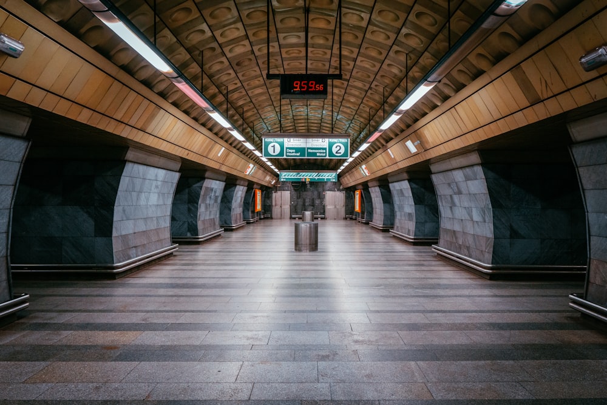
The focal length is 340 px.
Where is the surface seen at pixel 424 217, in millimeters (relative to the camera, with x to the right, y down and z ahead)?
(4933, 618, 13805)

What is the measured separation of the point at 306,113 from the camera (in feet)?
47.7

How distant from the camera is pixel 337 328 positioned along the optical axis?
15.0 ft

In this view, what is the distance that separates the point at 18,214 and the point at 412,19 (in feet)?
29.3

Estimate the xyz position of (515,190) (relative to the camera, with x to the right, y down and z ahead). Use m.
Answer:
(4.81, -0.28, 7.68)

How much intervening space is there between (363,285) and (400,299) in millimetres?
1143

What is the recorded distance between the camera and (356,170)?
21641mm

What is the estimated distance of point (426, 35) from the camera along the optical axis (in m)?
5.98

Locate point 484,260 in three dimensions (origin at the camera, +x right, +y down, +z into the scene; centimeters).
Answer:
(426, 137, 800)

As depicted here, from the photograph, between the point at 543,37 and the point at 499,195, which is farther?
the point at 499,195

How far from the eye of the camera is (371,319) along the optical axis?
16.2 feet

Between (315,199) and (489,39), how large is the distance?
3034 cm

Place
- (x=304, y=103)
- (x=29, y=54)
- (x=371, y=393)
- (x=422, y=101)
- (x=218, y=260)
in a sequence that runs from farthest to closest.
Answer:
1. (x=304, y=103)
2. (x=218, y=260)
3. (x=422, y=101)
4. (x=29, y=54)
5. (x=371, y=393)

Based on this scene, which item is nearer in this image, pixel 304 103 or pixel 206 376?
pixel 206 376

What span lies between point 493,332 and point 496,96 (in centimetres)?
351

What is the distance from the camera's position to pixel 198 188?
13852 millimetres

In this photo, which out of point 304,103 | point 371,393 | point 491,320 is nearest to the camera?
point 371,393

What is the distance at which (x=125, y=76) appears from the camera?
5.45 metres

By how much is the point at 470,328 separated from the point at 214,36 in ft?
21.3

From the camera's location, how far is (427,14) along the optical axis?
543 centimetres

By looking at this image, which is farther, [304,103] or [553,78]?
[304,103]

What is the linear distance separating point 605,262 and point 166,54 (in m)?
7.66

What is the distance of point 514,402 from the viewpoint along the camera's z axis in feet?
9.44
